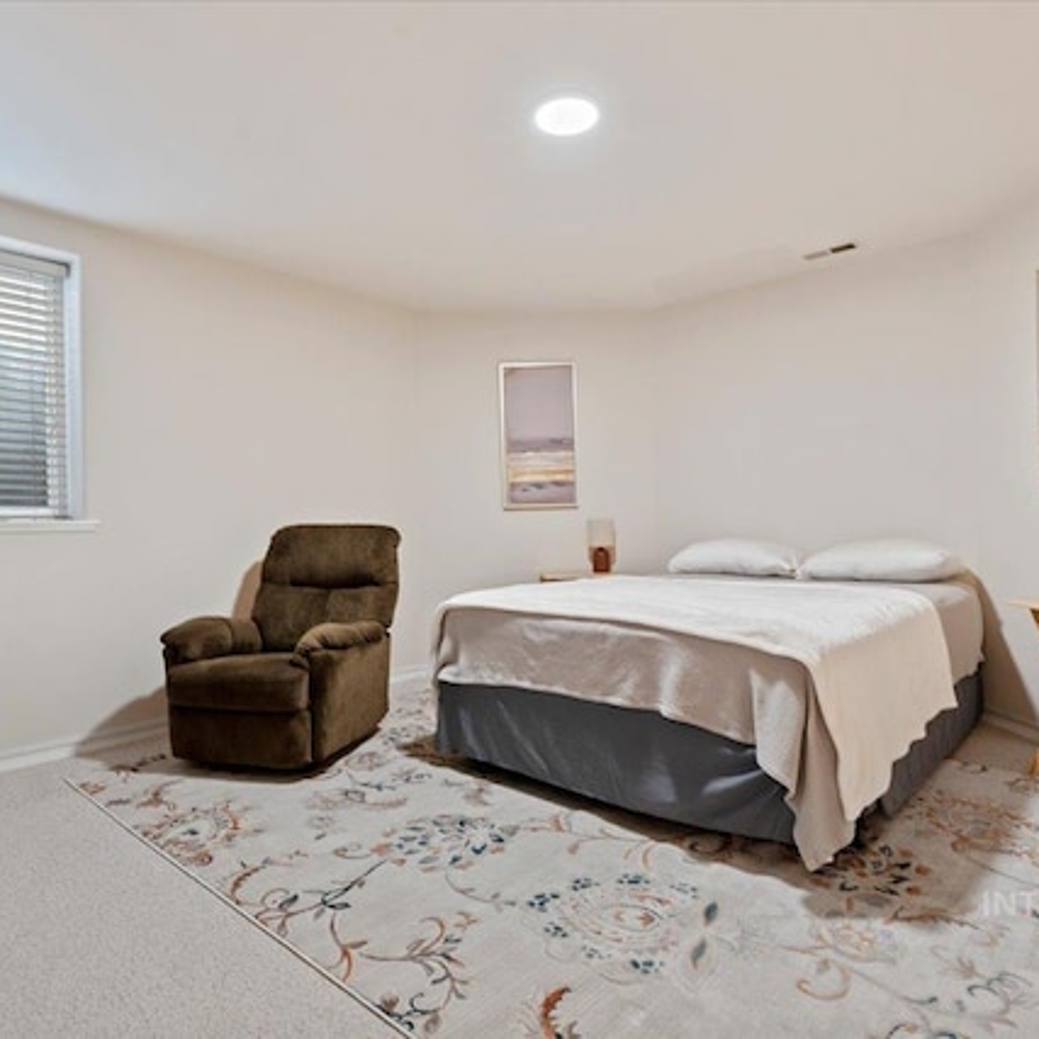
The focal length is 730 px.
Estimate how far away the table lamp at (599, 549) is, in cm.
472.3
